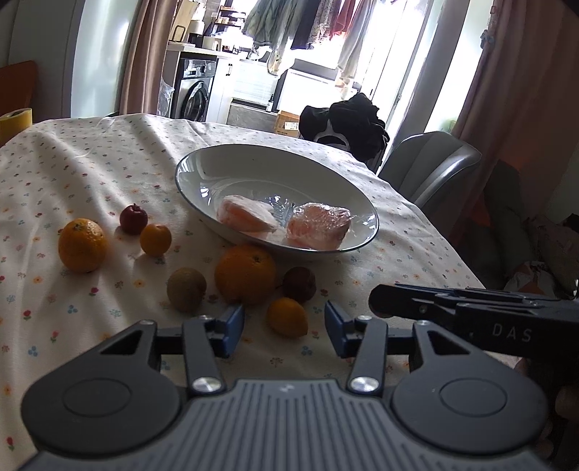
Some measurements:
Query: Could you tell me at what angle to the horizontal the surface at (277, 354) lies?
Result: Roughly 0 deg
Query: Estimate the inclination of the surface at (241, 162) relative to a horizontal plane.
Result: Roughly 39 deg
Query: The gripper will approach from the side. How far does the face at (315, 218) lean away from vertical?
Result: Roughly 52 deg
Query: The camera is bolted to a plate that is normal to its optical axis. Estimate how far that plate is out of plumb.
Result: Roughly 34 deg
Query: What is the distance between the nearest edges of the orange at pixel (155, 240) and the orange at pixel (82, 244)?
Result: Roughly 0.028 m
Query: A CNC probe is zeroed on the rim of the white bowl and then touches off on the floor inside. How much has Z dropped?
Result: Roughly 0.033 m
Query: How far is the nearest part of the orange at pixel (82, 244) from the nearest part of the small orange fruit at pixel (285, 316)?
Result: Roughly 0.118 m
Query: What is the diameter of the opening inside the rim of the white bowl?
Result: Roughly 0.194 m
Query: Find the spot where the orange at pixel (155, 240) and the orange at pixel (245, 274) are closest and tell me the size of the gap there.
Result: Roughly 0.047 m
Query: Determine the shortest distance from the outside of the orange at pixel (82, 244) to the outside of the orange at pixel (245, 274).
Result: Roughly 0.081 m
